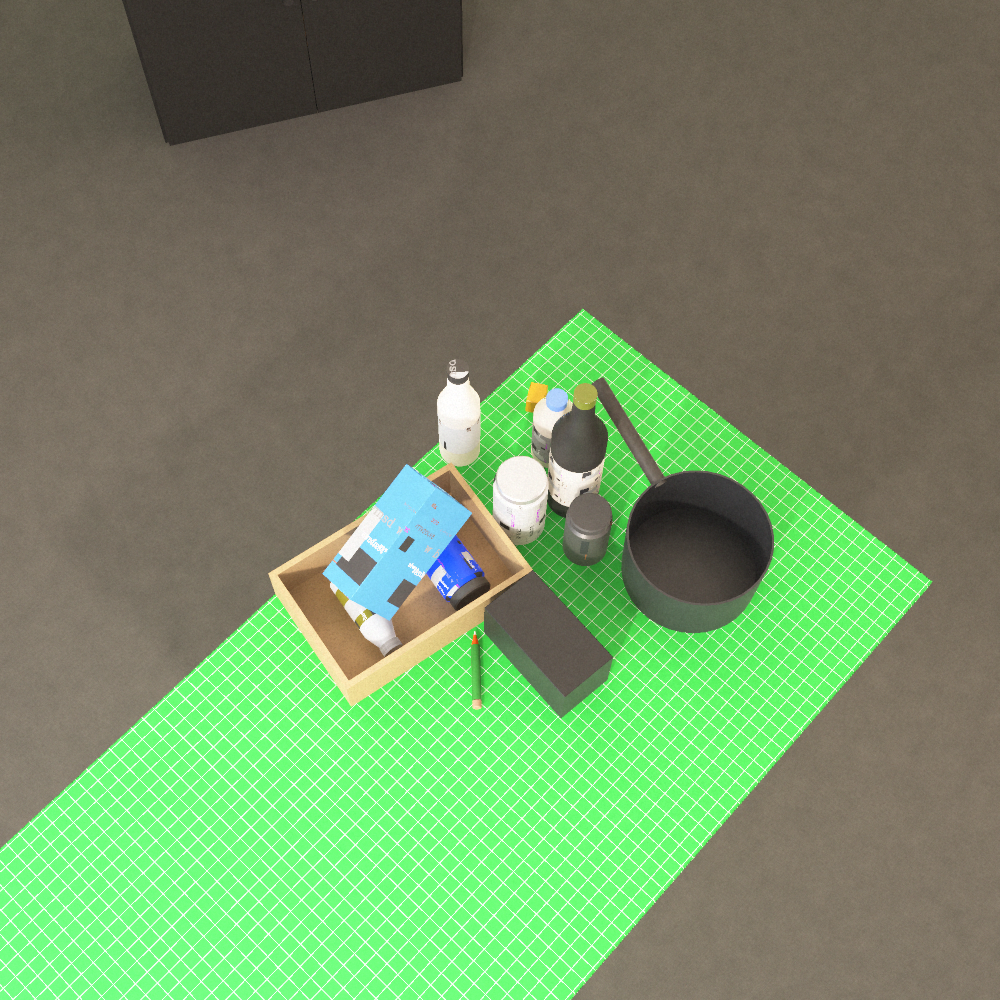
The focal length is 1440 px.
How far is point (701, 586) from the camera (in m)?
2.032
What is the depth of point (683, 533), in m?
2.067
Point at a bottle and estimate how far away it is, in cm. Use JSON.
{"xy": [576, 451], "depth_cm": 190.0}
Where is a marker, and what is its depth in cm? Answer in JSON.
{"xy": [476, 673], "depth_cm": 196.4}
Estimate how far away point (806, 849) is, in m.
2.796
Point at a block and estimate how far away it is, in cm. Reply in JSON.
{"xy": [535, 395], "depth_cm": 212.7}
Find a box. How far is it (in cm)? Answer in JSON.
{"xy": [396, 543], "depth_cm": 186.3}
